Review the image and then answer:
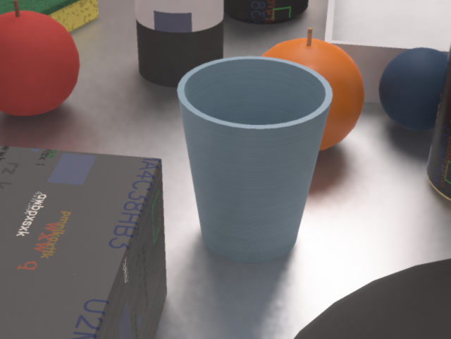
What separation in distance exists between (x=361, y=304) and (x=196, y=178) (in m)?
0.092

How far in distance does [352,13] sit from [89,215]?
40.7 centimetres

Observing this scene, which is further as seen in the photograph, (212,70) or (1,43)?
(1,43)

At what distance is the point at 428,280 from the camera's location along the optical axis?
33.2cm

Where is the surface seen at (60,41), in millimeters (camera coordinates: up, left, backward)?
(77, 99, -452)

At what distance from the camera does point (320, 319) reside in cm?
31.0

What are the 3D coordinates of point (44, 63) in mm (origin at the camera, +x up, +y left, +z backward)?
(62, 106, -443)

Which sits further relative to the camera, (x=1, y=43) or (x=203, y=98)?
(x=1, y=43)

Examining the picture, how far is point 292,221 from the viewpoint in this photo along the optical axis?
0.354 meters

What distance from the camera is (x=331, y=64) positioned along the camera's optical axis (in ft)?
1.351

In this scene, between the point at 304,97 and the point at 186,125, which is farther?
the point at 304,97

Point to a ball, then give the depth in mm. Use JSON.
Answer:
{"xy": [414, 87], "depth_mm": 437}

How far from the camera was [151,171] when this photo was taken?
0.963 ft

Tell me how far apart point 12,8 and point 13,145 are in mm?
150

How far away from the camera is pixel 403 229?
0.386 meters

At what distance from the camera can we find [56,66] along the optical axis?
0.448 metres

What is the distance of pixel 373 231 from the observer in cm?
38.4

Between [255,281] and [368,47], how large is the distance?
19.6 centimetres
